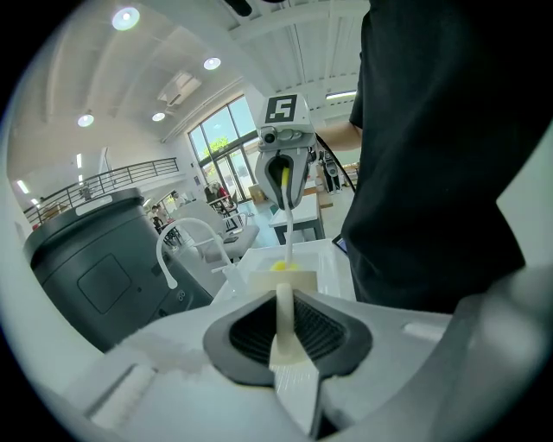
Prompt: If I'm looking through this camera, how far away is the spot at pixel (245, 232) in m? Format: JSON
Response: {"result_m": 1.14}

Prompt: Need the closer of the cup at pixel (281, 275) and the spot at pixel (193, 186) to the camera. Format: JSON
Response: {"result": "cup at pixel (281, 275)"}

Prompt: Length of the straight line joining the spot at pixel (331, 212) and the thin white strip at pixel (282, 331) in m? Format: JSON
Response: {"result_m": 2.96}

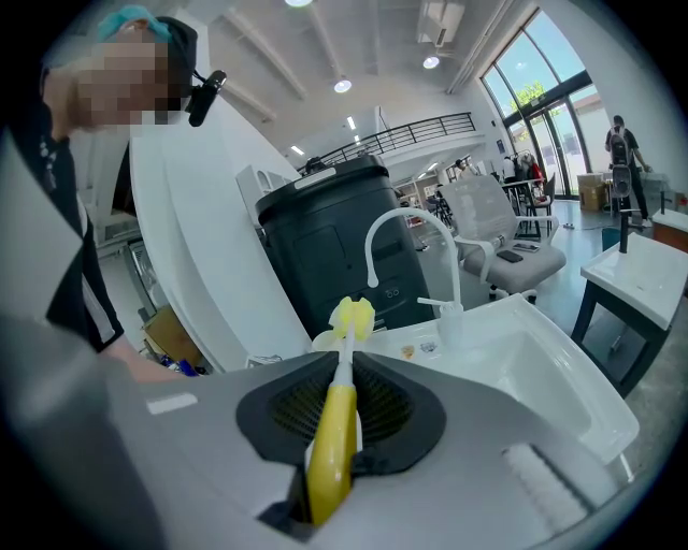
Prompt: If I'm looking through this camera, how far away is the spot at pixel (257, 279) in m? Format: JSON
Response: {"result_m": 0.44}

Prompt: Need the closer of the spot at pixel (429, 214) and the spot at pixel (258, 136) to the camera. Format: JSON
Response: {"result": "spot at pixel (429, 214)"}

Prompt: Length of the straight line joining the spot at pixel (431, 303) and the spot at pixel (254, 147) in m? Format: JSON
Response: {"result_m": 2.76}

